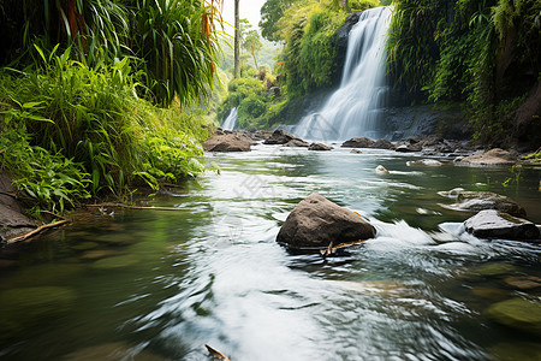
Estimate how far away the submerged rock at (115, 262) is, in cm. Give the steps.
Edge pixels: (92, 265), (138, 259)
Real size ≈ 22.0 cm
Apparent size = sqrt((138 - 92)^2 + (265 - 259)^2) = 46 px
Focal length ≈ 350 px
Distance = focal length * real size / apparent size = 350 * 22.0 / 46 = 167.4 cm
